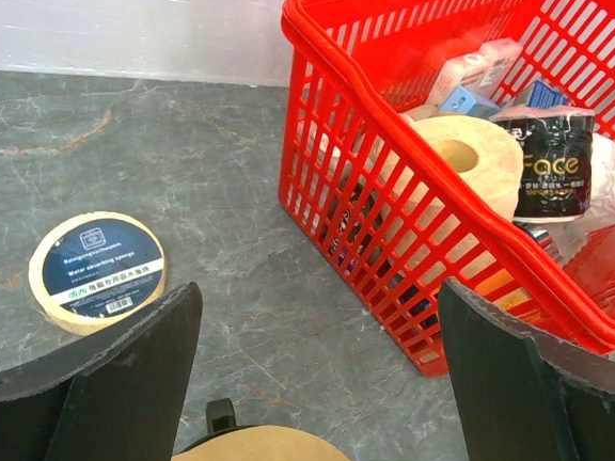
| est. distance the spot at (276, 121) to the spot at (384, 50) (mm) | 189 |
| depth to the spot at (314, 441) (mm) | 221 |
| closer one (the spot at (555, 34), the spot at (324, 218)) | spot at (324, 218) |
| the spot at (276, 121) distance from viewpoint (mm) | 595 |
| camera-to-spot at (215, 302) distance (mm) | 449 |
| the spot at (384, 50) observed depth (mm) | 450 |
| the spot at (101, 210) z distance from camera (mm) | 470 |
